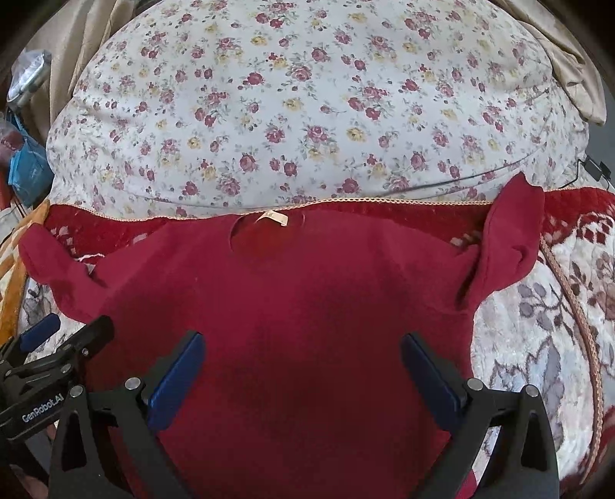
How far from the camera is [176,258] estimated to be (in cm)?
26.1

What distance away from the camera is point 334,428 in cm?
12.7

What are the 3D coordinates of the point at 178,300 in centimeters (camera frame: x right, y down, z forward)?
(-12.6, 3.7, 21.3)

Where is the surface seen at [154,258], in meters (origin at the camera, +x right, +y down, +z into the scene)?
(-0.191, -0.007, 0.260)

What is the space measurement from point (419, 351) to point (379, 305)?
10.5 cm

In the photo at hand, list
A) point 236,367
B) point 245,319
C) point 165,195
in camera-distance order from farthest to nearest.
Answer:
point 165,195 > point 245,319 > point 236,367

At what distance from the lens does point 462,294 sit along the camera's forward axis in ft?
0.56

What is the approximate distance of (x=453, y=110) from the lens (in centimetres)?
27.6

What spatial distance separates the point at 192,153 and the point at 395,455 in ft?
1.48

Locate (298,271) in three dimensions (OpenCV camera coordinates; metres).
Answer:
(-0.005, 0.008, 0.235)

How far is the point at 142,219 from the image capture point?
0.39 meters

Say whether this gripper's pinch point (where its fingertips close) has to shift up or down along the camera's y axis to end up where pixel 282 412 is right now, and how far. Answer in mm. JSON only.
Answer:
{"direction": "down", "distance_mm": 65}

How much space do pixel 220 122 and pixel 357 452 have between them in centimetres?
43.3

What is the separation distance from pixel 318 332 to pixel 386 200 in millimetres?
248

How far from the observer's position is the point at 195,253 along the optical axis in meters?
0.27

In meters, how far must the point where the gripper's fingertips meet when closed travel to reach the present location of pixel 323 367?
0.05

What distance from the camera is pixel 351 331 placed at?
0.582ft

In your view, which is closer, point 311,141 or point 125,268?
point 125,268

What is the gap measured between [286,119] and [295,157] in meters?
0.06

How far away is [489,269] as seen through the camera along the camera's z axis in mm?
172

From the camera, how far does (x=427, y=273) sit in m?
0.21

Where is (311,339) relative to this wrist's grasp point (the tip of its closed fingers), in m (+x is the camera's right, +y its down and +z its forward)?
(0.005, 0.022, 0.047)

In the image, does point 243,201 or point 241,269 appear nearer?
point 241,269

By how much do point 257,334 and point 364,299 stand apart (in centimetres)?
9.5

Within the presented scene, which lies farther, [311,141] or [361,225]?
[311,141]

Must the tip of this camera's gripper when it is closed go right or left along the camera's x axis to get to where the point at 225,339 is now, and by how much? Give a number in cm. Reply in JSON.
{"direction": "left", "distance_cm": 6.5}

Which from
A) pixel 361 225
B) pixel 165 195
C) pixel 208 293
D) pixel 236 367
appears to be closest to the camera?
pixel 236 367
